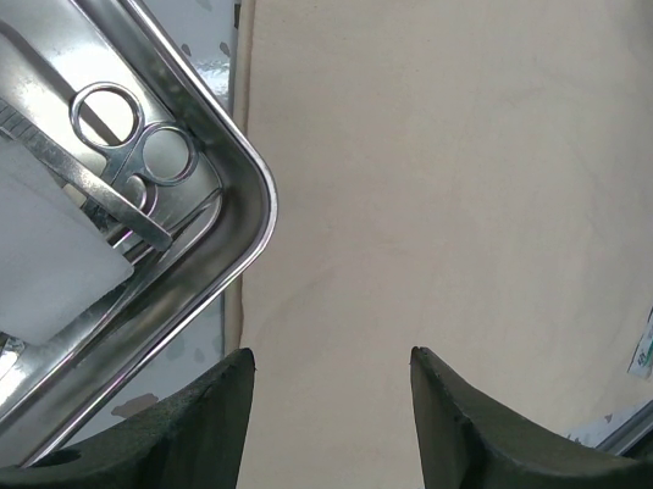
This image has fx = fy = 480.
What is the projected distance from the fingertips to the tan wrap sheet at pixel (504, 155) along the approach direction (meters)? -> I'd say 0.202 meters.
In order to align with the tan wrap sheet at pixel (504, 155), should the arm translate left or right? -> From what I can see, right.
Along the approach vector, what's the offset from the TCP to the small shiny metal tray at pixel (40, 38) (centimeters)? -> That'd be 10.5 centimeters.
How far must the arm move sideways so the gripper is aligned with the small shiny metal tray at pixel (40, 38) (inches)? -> That's 4.4 inches left.
